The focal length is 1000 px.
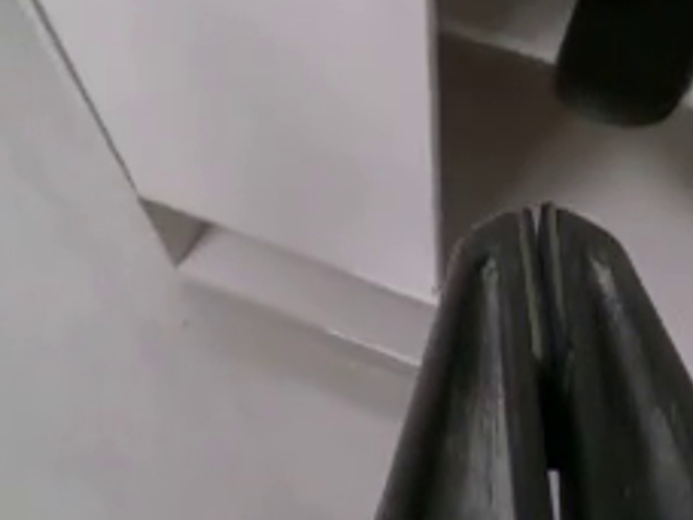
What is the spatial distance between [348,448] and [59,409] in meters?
0.279

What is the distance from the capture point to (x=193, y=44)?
0.656 m

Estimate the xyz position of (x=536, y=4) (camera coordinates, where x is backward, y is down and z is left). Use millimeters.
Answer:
(-636, -163, -122)

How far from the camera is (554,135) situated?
869 mm

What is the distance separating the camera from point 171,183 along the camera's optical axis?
2.755 ft

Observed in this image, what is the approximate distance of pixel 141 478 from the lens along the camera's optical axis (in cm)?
94.7

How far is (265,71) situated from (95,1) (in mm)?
116

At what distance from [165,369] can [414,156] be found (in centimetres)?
43.6

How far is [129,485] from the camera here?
0.947 m

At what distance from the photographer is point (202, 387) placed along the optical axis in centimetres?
97.9

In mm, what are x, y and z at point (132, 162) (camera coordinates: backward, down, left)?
(-837, -77, 169)

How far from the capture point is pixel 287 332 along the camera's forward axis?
39.23 inches

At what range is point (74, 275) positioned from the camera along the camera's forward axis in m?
1.048

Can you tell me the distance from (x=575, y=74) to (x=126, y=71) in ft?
1.029

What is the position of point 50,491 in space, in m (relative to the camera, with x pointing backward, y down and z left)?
(-0.953, 0.214, 0.269)

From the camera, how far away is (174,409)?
3.193 ft
